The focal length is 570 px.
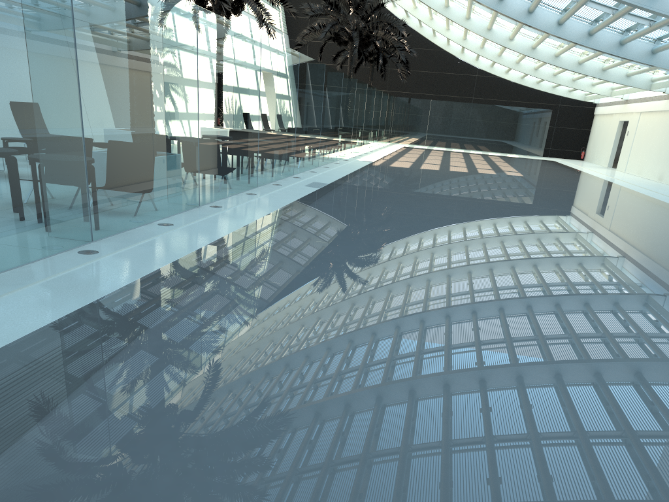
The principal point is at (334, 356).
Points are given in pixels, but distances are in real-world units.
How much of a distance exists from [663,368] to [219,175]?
729 cm

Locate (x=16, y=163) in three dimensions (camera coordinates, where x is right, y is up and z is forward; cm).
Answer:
(-270, 164, 483)

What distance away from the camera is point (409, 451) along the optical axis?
2849mm

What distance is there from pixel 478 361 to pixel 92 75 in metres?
4.73

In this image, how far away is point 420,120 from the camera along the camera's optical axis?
3476 centimetres

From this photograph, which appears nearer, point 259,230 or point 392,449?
point 392,449

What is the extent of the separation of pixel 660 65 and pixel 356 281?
16760mm

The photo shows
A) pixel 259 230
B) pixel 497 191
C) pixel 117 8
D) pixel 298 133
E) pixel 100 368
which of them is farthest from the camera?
pixel 497 191

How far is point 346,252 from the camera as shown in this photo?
22.4ft

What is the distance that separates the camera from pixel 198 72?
7967 millimetres

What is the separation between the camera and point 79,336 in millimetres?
3841

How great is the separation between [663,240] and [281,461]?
366 inches

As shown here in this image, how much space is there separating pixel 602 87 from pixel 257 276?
95.1 ft

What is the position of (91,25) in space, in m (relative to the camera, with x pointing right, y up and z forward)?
(-2.36, 3.22, 5.53)

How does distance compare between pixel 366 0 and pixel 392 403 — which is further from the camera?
pixel 366 0

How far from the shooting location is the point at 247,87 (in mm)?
9890

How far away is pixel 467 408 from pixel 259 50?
9221 mm

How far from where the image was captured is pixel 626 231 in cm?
1022

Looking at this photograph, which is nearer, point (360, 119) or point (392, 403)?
point (392, 403)

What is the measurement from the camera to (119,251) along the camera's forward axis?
231 inches

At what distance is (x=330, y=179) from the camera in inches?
552

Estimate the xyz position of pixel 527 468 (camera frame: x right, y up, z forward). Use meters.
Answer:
(0.95, -0.55, 2.80)

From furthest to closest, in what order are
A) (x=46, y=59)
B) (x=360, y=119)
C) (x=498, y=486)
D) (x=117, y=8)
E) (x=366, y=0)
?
(x=366, y=0), (x=360, y=119), (x=117, y=8), (x=46, y=59), (x=498, y=486)
